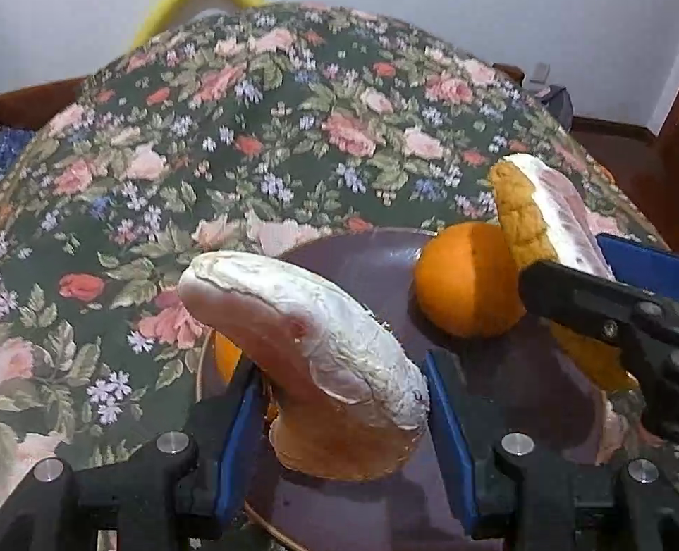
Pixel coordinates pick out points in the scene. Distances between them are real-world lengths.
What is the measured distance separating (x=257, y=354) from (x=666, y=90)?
8.042ft

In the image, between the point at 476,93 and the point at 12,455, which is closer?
the point at 12,455

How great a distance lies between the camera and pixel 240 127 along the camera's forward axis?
13.64 inches

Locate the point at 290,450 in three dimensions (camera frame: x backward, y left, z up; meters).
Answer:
(-0.119, 0.015, -0.051)

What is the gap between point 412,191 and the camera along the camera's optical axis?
1.070ft

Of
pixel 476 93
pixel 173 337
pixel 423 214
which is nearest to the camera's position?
pixel 173 337

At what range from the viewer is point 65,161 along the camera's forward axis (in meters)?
0.353

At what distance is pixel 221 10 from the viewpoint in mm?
1096

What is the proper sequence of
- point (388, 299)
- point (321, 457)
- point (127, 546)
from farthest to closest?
point (388, 299) > point (321, 457) > point (127, 546)

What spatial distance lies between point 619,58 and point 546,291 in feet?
6.681

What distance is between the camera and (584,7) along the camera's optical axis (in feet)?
4.154

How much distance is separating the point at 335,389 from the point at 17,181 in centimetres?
43.6

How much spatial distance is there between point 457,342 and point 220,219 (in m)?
0.172

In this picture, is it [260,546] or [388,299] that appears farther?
[388,299]

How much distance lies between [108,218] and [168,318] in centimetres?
11.3

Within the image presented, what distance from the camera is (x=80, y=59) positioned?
1.095 m

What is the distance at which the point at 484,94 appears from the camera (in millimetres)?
464

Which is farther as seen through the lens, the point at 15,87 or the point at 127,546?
the point at 15,87

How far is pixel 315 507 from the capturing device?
0.155 meters

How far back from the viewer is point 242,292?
81 mm

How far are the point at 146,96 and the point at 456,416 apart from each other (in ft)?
1.517

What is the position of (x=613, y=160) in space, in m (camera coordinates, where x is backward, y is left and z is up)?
(-1.629, -1.236, 0.506)

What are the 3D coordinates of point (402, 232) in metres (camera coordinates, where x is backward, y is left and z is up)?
(-0.257, -0.037, 0.025)
